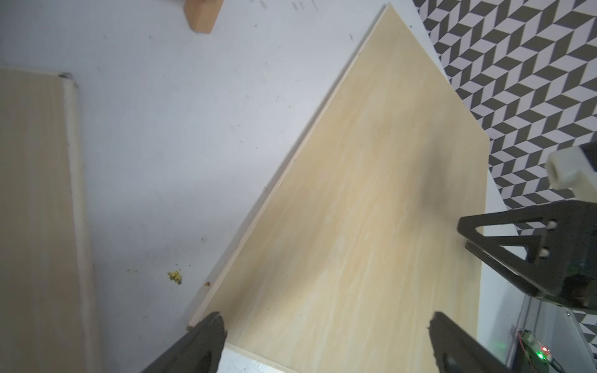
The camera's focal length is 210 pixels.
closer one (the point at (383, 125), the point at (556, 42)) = The point at (383, 125)
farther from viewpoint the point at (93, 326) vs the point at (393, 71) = The point at (393, 71)
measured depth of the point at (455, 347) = 69mm
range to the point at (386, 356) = 192mm
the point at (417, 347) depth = 214mm
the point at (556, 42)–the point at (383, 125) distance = 362mm
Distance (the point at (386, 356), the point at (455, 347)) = 154mm
